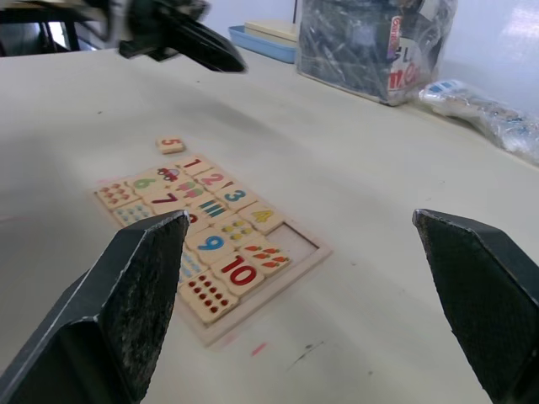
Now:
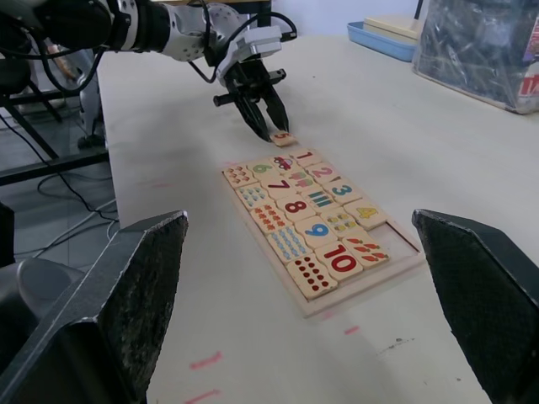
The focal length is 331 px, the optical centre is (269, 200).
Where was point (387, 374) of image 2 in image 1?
[301, 390]
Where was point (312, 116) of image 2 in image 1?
[199, 121]
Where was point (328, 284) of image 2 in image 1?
[227, 302]
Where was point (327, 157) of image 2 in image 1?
[216, 163]
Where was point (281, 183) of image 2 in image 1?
[167, 196]
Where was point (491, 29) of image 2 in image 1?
[358, 30]
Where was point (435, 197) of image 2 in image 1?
[329, 190]
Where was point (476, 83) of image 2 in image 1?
[353, 80]
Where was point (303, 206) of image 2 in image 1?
[194, 219]
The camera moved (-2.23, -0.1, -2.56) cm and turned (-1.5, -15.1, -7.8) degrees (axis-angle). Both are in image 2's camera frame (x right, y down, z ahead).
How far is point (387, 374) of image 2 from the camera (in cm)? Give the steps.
Match in image 1: (301, 390)
Lens distortion: small
Without the rotation = (301, 390) rotated by (1.5, 15.1, 7.8) degrees = (365, 397)
Parallax in y = 397 − 374 = 23 px
Pixels from centre = 397 − 200 = 197 px
Depth = (focal length × move down − pixels from centre × move ahead) / parallax = (331 × (-0.1) − 197 × (-2.56)) / 23 = (-33.1 − (-504.32)) / 23 = 471.22 / 23 = 20.5 cm
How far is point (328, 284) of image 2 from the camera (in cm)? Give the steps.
Match in image 1: (227, 302)
Lens distortion: small
Without the rotation = (227, 302) rotated by (1.5, 15.1, 7.8) degrees = (302, 292)
Parallax in x = 302 − 328 = -26 px
Pixels from centre = 302 − 269 = 33 px
Depth = (focal length × move right − pixels from centre × move ahead) / parallax = (331 × (-2.23) − 33 × (-2.56)) / (-26) = (-738.13 − (-84.48)) / (-26) = -653.65 / (-26) = 25.1 cm
